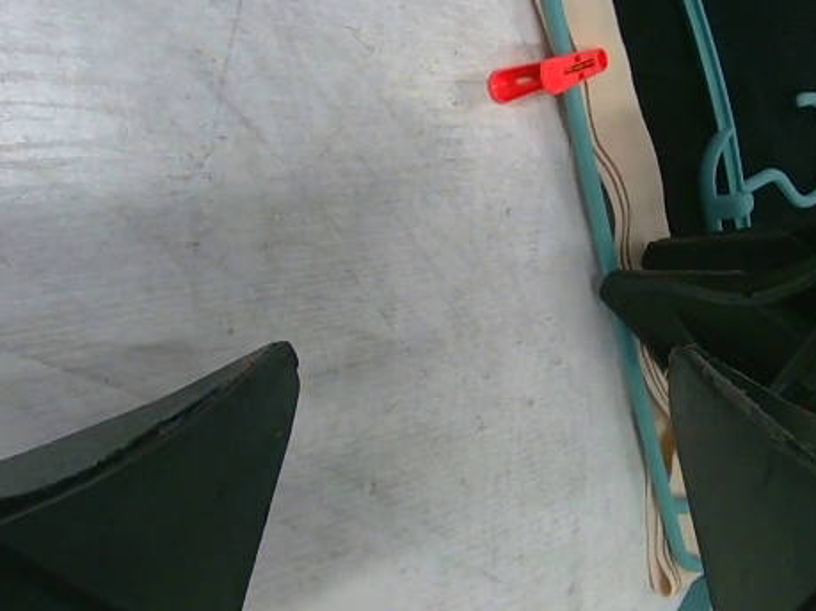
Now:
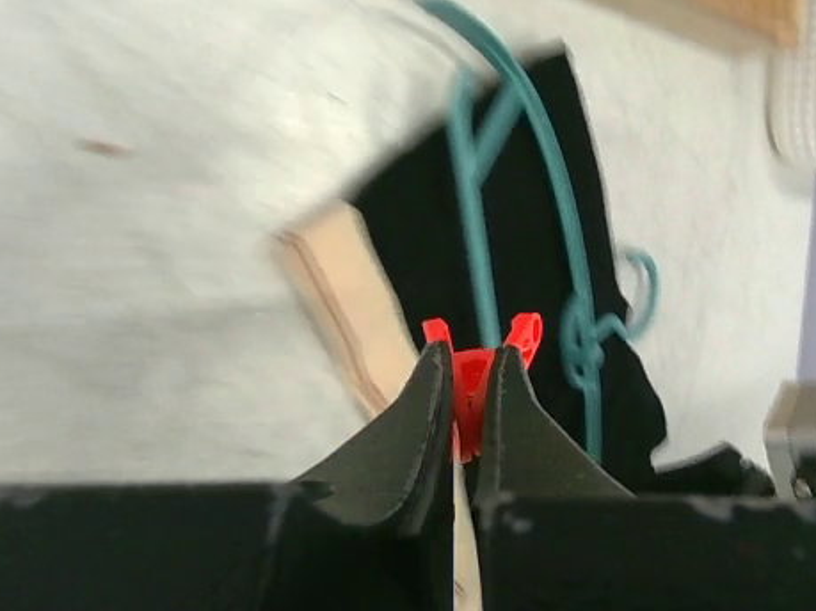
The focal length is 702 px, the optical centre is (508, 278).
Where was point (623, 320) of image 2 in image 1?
[798, 196]
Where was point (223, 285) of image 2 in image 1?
[307, 127]
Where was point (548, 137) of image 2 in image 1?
out of view
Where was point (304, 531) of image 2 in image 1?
on the gripper
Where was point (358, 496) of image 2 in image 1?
on the gripper
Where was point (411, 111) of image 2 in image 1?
out of view
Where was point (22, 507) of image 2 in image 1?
on the gripper
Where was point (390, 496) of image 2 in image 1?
on the gripper
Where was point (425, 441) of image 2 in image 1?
on the gripper
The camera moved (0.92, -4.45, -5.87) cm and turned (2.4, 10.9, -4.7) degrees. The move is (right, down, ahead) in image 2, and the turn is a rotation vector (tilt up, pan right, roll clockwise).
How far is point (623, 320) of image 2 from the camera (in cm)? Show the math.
In image 1: (798, 196)
Lens distortion: small
Without the rotation = (798, 196) rotated by (-2.4, -10.9, 4.7) degrees = (655, 247)
Shift in y = 247 − 320 = -73 px
Pixels from centre = 247 − 278 = -31 px
Depth = (focal length × move down − pixels from centre × move ahead) ÷ shift = (702 × (-4.45) − (-31) × (-5.87)) ÷ (-73) = (-3123.9 − 181.97) ÷ (-73) = -3305.87 ÷ (-73) = 45.3 cm
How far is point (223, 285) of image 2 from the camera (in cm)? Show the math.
In image 1: (307, 127)
Lens distortion: small
Without the rotation = (307, 127) rotated by (-2.4, -10.9, 4.7) degrees = (168, 125)
Shift in y = 125 − 285 = -160 px
Pixels from centre = 125 − 278 = -153 px
Depth = (focal length × move down − pixels from centre × move ahead) ÷ shift = (702 × (-4.45) − (-153) × (-5.87)) ÷ (-160) = (-3123.9 − 898.11) ÷ (-160) = -4022.01 ÷ (-160) = 25.1 cm
